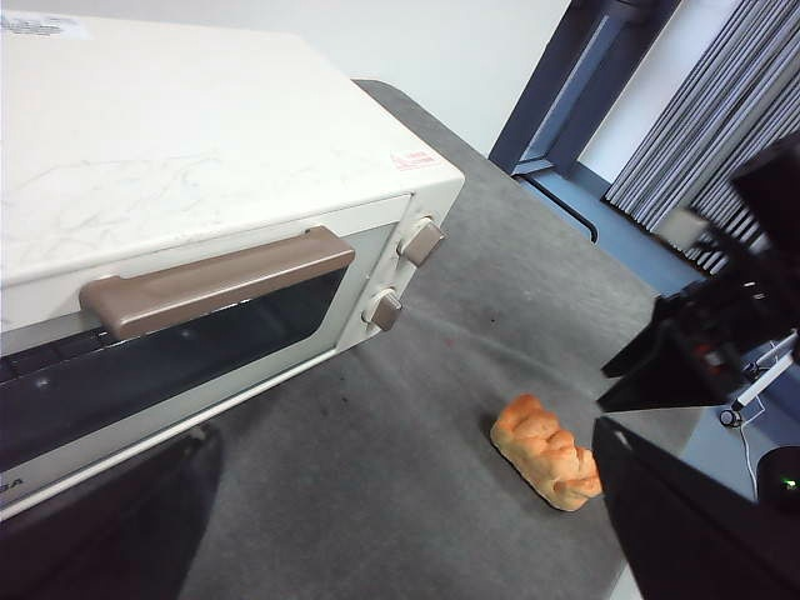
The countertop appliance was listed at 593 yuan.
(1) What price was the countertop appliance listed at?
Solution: It was listed at 593 yuan.
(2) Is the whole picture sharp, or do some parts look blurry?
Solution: Some parts are blurry, especially the dark shapes close to the camera along the edges.
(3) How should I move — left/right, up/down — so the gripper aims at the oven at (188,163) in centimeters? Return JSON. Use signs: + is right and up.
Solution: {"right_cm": -11.0, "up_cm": 3.6}
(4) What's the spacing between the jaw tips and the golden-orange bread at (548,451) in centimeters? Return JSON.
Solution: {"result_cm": 38.2}
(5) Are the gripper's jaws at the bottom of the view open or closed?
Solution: They look open.
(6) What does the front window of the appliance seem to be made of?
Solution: It looks like dark, shiny glass.
